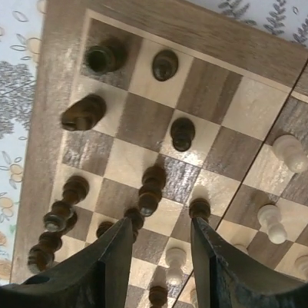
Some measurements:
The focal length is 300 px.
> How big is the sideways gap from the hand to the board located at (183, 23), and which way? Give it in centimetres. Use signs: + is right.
+1.3
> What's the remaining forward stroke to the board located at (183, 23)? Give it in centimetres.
8.7
